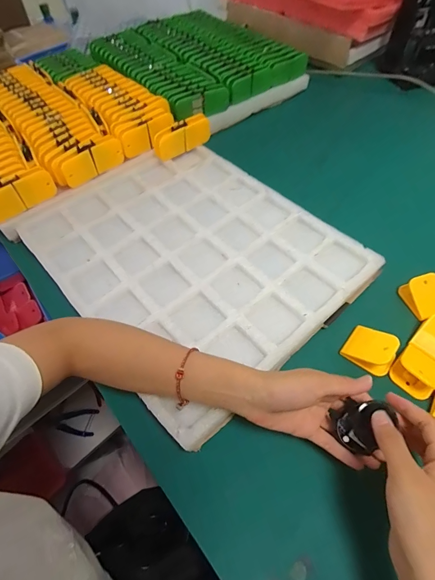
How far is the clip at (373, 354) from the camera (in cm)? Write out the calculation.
Edge pixels: (349, 335), (394, 360)
Actual span ≈ 6.2 cm
Apparent span = √((394 - 349)² + (360 - 335)²) = 51 px
Focal length ≈ 330 px
Distance = focal length · actual span / apparent span = 330 · 6.2 / 51 = 40.1 cm
